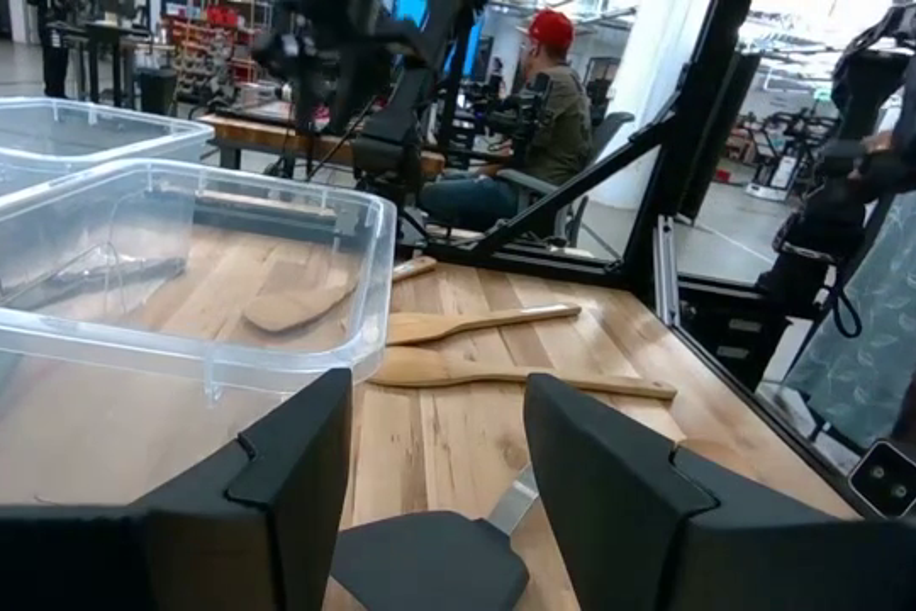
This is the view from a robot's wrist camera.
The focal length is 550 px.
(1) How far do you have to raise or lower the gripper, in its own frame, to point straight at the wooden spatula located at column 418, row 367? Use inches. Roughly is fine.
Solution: 7 inches down
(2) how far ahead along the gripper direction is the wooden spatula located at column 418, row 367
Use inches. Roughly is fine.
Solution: ~14 inches
